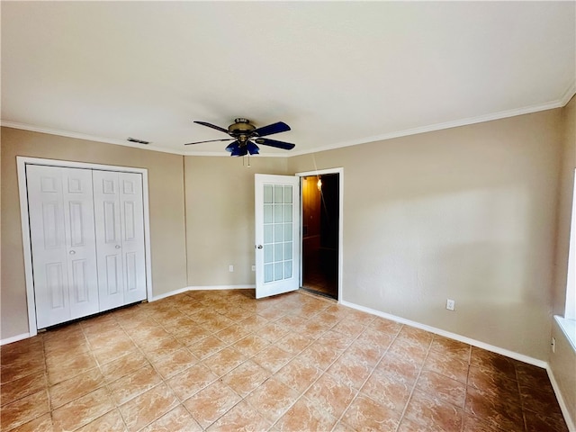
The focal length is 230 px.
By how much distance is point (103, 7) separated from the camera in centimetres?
108

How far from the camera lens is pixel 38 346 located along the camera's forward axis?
254cm

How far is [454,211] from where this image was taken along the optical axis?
8.54 feet

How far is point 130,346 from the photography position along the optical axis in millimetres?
2514

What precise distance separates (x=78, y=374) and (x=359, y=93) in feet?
11.7

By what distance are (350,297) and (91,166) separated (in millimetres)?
4134

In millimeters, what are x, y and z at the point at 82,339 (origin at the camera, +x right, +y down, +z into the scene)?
(-2412, 1451, 2666)

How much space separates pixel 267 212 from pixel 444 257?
2505mm

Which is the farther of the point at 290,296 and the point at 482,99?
the point at 290,296

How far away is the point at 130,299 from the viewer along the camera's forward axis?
352 centimetres

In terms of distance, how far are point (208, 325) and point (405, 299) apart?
259 centimetres

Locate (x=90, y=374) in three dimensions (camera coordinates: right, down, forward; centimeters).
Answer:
(-182, 147, 210)

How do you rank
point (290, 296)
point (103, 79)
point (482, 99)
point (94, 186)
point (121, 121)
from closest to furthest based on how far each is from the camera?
point (103, 79) < point (482, 99) < point (121, 121) < point (94, 186) < point (290, 296)

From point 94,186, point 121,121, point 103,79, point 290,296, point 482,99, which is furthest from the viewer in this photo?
point 290,296

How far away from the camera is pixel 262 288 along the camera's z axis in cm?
375

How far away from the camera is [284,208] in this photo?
399 cm

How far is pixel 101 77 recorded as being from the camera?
168 centimetres

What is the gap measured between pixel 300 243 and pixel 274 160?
5.27ft

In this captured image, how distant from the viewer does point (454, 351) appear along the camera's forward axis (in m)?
2.43

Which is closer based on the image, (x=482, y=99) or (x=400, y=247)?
(x=482, y=99)

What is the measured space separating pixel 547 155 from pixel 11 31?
406 cm

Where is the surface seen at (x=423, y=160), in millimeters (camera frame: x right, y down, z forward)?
(1669, -682, 2801)

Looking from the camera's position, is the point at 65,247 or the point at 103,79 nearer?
the point at 103,79
